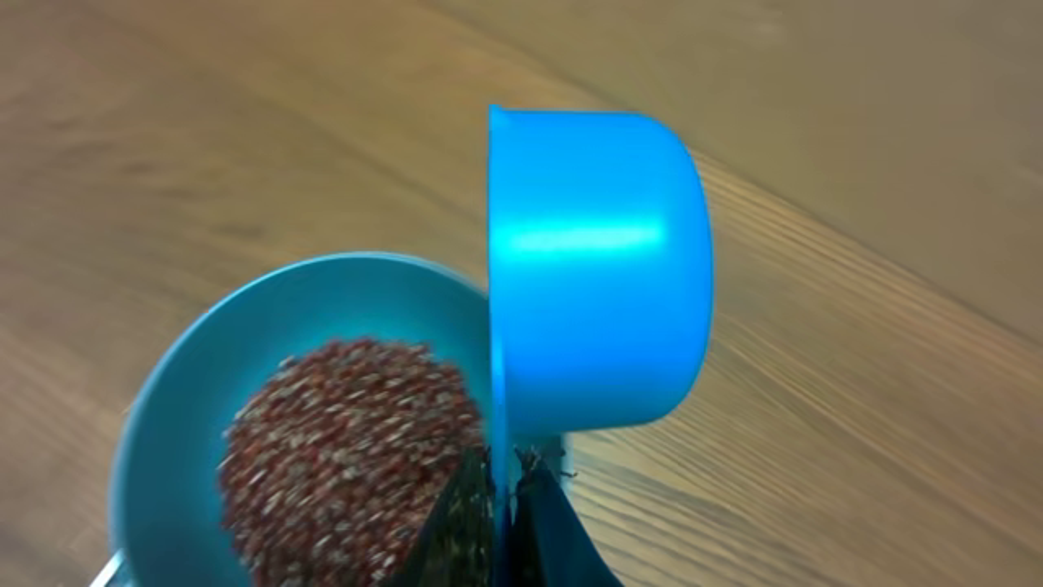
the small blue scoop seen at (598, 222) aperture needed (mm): 45
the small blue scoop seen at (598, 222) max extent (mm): 70
